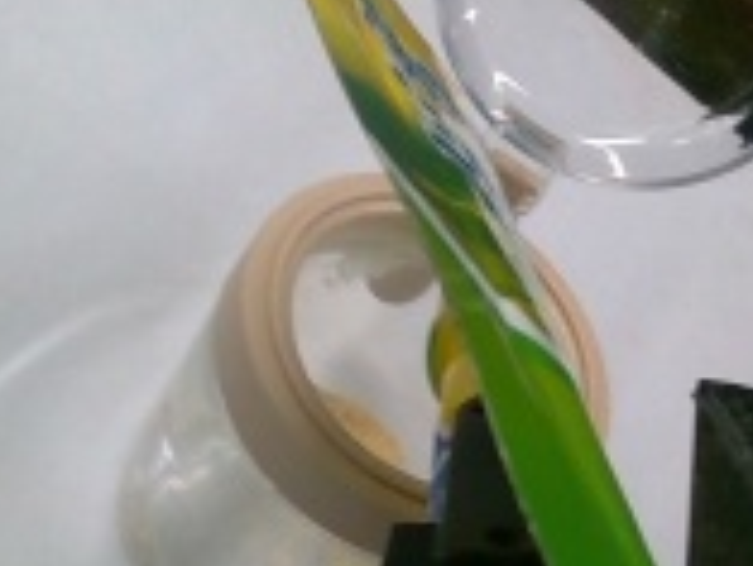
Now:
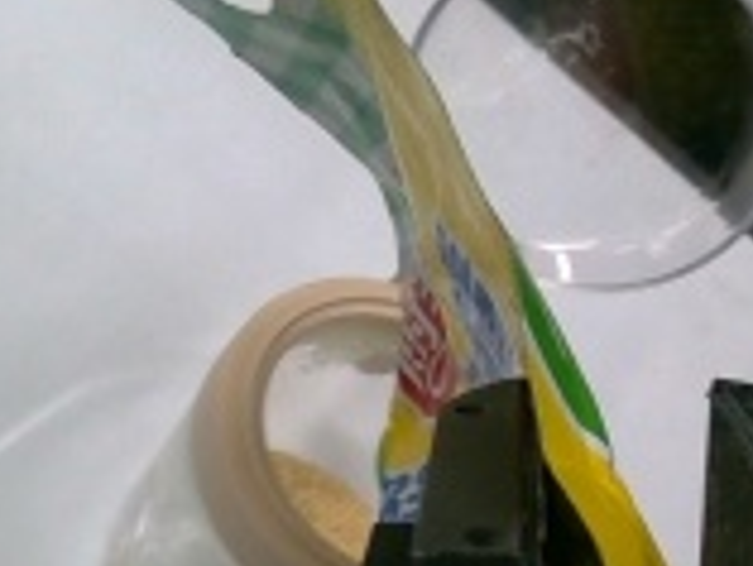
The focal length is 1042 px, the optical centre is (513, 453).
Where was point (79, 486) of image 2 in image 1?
[90, 415]
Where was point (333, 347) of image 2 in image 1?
[359, 256]
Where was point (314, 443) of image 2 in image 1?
[340, 374]
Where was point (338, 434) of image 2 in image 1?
[365, 367]
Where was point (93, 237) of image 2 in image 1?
[100, 158]
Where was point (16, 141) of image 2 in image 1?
[17, 57]
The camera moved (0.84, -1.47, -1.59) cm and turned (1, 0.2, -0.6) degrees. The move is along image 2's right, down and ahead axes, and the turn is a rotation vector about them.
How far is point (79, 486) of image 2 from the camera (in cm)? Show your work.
Same point in image 1: (90, 415)
Lens distortion: small
Corrected for the turn = (90, 415) rotated by (-1, -0.2, 0.6) degrees = (86, 429)
Parallax in y = 429 - 486 = -57 px
Pixels from centre = 429 - 453 = -24 px
Depth = (focal length · move down - pixels from centre · move ahead) / parallax = (1042 · (-1.47) - (-24) · (-1.59)) / (-57) = (-1531.74 - 38.16) / (-57) = -1569.9 / (-57) = 27.5 cm
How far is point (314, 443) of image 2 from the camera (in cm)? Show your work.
Same point in image 1: (340, 374)
Lens distortion: small
Corrected for the turn = (340, 374) rotated by (-1, -0.2, 0.6) degrees = (337, 390)
Parallax in y = 390 - 443 = -53 px
Pixels from centre = 390 - 453 = -63 px
Depth = (focal length · move down - pixels from centre · move ahead) / parallax = (1042 · (-1.47) - (-63) · (-1.59)) / (-53) = (-1531.74 - 100.17) / (-53) = -1631.91 / (-53) = 30.8 cm
